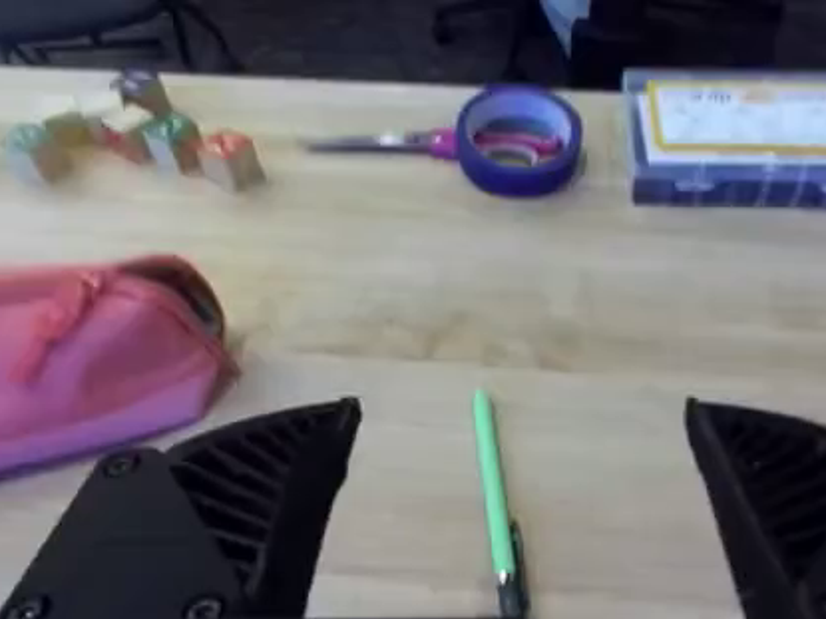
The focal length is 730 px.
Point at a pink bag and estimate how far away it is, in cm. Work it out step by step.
Location: (40, 365)
Opposite edges: (20, 271), (57, 456)
Size in pixels = √((57 − 20)² + (456 − 271)²) = 189 px
Physical size ≈ 10.0 cm
Distance = focal length × physical size / size in pixels = 730 × 10.0 / 189 = 38.6 cm
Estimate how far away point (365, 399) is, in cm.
43.0
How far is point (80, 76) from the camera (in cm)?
67.3
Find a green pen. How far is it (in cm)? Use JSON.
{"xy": [504, 534], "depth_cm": 36.5}
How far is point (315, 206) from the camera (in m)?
0.545
